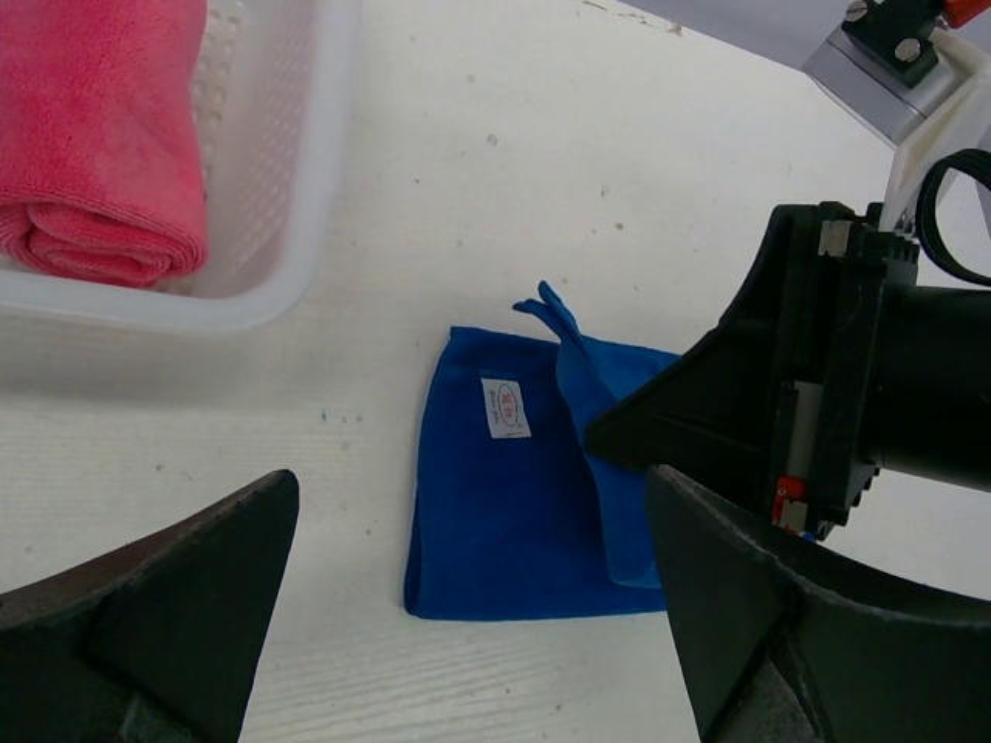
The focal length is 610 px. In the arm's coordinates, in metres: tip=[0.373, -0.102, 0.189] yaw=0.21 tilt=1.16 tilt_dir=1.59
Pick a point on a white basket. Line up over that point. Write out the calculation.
White basket: pixel (276, 61)
Spot straight below the gripper: (339, 511)
Gap right in the image ≈ -0.056 m
Gap up in the image ≈ 0.210 m
Image right, in the arm's axes = (cos(yaw), sin(yaw)) = (cos(0.21), sin(0.21)) = (0.978, 0.208)
Image up, in the arm's axes = (-sin(yaw), cos(yaw)) = (-0.208, 0.978)
Move = gap right × image right + gap up × image up = -0.056 × (0.978, 0.208) + 0.210 × (-0.208, 0.978) = (-0.098, 0.194) m
Target = tip + move = (0.373, -0.102) + (-0.098, 0.194) = (0.275, 0.092) m
Length of the move = √((-0.098)² + 0.194²) = 0.217 m
Already lined up (within 0.02 m)? 0.217 ≥ 0.02, so no
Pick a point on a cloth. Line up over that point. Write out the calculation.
Cloth: pixel (507, 545)
Spot straight below the gripper: (339, 511)
Gap right in the image ≈ 0.091 m
Gap up in the image ≈ -0.016 m
Image right, in the arm's axes = (cos(yaw), sin(yaw)) = (cos(0.21), sin(0.21)) = (0.978, 0.208)
Image up, in the arm's axes = (-sin(yaw), cos(yaw)) = (-0.208, 0.978)
Move = gap right × image right + gap up × image up = 0.091 × (0.978, 0.208) + (-0.016) × (-0.208, 0.978) = (0.092, 0.003) m
Target = tip + move = (0.373, -0.102) + (0.092, 0.003) = (0.465, -0.099) m
Length of the move = √(0.092² + 0.003²) = 0.092 m
Already lined up (within 0.02 m)? 0.092 ≥ 0.02, so no
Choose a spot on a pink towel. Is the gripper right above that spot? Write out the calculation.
Pink towel: pixel (101, 178)
Spot straight below the gripper: (339, 511)
Gap right in the image ≈ -0.108 m
Gap up in the image ≈ 0.110 m
Image right, in the arm's axes = (cos(yaw), sin(yaw)) = (cos(0.21), sin(0.21)) = (0.978, 0.208)
Image up, in the arm's axes = (-sin(yaw), cos(yaw)) = (-0.208, 0.978)
Move = gap right × image right + gap up × image up = -0.108 × (0.978, 0.208) + 0.110 × (-0.208, 0.978) = (-0.129, 0.085) m
Target = tip + move = (0.373, -0.102) + (-0.129, 0.085) = (0.244, -0.017) m
Length of the move = √((-0.129)² + 0.085²) = 0.154 m
Lined up (within 0.02 m)? 0.154 ≥ 0.02, so no
